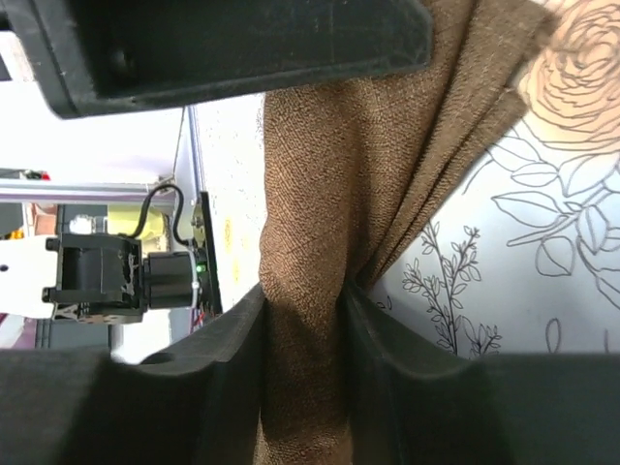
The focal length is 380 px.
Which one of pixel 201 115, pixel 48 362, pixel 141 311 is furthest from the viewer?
pixel 201 115

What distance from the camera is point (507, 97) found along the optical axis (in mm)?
92

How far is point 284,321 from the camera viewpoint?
117mm

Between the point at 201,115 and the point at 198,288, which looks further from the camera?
the point at 201,115

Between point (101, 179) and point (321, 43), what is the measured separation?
0.730 meters

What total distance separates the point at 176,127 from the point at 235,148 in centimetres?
37.9

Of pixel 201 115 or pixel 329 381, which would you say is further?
pixel 201 115

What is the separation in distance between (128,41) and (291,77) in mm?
36

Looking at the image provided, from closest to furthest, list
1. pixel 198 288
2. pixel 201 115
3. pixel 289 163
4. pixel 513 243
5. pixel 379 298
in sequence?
1. pixel 513 243
2. pixel 289 163
3. pixel 379 298
4. pixel 198 288
5. pixel 201 115

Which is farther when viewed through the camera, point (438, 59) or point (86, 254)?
point (86, 254)

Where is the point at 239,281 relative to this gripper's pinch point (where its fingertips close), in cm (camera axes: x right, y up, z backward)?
(-5.6, -1.7, -16.2)

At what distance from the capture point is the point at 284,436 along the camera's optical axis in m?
0.119

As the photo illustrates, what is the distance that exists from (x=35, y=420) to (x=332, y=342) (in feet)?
0.315

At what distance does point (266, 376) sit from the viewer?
0.358ft

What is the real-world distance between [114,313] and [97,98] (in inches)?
13.11

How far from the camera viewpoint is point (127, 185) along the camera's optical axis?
714 millimetres

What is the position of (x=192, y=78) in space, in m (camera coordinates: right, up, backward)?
(-0.027, 0.036, -0.086)

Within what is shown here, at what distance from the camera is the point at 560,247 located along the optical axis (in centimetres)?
8.2

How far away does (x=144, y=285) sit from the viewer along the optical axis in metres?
0.382

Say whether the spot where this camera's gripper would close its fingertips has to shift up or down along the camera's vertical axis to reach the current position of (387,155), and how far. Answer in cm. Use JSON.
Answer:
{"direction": "up", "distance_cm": 4.4}

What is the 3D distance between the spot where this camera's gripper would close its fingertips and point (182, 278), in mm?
282

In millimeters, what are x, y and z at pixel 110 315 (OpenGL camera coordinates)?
(-188, -74, -356)

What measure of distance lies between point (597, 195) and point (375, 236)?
6.5 centimetres

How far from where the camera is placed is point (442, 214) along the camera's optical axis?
11.3cm

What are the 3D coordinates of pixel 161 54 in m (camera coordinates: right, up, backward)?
(-0.033, 0.041, -0.085)

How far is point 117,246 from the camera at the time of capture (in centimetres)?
36.4

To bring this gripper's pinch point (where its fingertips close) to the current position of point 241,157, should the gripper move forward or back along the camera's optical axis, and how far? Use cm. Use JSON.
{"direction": "forward", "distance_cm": 15.6}
